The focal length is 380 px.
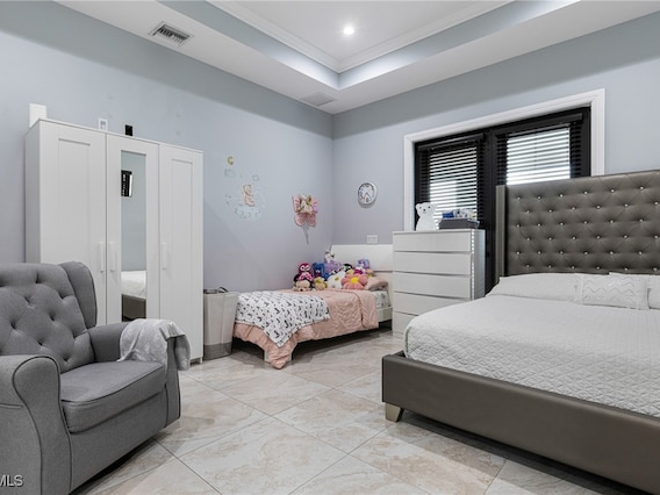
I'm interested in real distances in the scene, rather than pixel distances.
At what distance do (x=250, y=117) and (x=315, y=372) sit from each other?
2.86 m

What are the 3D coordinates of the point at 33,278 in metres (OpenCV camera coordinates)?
(-1.52, 0.16, 1.89)

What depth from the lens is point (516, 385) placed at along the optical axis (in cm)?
179

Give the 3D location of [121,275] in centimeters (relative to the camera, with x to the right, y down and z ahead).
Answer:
(-156, 21, 278)

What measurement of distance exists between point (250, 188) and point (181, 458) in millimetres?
2982

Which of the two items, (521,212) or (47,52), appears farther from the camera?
(521,212)

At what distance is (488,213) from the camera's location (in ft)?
13.4

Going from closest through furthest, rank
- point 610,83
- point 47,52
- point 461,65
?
point 47,52
point 610,83
point 461,65

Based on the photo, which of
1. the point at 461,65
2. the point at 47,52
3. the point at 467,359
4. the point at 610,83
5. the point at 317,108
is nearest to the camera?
the point at 467,359

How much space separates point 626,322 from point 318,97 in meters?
3.84

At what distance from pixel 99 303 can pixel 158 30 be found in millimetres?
2316

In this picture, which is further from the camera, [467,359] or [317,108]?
[317,108]

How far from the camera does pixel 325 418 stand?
2247 mm

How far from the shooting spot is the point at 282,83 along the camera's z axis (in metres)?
4.28

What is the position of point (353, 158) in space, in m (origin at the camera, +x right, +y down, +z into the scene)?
(0.31, -1.19, 5.11)

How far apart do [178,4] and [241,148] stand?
149 cm

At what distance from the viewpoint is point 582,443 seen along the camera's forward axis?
1580 millimetres

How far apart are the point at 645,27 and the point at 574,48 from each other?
471 mm

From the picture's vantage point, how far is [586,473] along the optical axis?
1.75 metres

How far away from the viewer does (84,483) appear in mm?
1586

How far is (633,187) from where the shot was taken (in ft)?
10.1

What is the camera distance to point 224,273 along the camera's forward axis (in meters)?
4.01

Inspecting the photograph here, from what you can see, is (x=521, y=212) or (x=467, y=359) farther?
(x=521, y=212)
